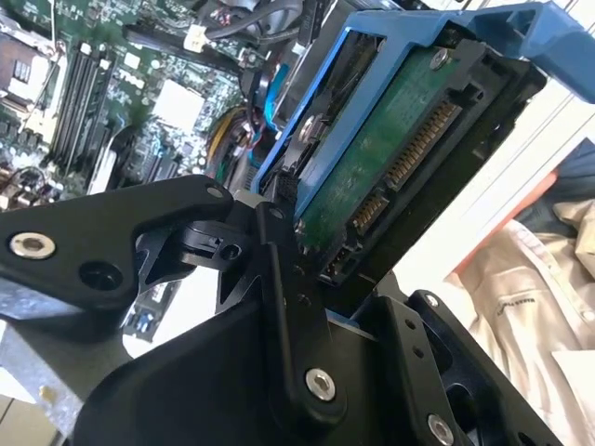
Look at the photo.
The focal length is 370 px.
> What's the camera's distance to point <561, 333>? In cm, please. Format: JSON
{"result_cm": 57.0}
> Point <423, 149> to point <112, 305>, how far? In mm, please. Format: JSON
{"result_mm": 76}
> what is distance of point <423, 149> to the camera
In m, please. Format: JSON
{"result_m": 0.090}
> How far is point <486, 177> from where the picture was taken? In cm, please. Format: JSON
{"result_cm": 48.0}
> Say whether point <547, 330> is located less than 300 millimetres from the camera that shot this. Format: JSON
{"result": false}
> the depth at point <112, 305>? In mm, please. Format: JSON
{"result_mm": 62}
